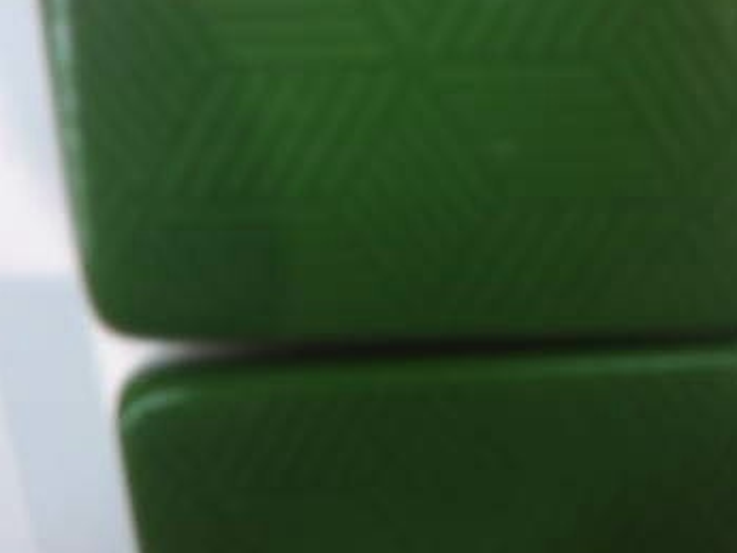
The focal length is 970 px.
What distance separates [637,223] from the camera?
5.8 cm

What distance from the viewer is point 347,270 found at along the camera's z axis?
2.41 inches

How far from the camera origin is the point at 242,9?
5.9 centimetres

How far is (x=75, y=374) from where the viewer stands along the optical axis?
11.4 cm

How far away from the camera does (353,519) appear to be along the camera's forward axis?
6.5 cm

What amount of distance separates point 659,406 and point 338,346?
0.070 feet

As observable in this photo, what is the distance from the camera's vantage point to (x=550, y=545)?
63mm

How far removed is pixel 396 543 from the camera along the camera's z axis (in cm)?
6.5

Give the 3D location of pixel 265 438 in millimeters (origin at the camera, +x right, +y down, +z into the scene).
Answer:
(-7, 11, 65)

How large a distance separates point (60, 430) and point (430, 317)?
6.8cm

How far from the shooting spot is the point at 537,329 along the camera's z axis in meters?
0.060

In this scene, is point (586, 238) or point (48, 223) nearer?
point (586, 238)

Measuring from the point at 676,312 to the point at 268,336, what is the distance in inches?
1.02

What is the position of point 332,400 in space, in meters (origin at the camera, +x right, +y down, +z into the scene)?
(-0.002, 0.008, 0.063)

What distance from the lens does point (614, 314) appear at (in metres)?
0.060

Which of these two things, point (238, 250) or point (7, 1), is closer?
point (238, 250)

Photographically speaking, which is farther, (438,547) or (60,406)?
(60,406)

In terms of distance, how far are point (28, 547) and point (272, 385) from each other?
0.069 metres

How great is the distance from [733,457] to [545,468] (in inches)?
0.49

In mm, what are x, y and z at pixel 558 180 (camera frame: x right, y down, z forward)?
(11, -6, 58)
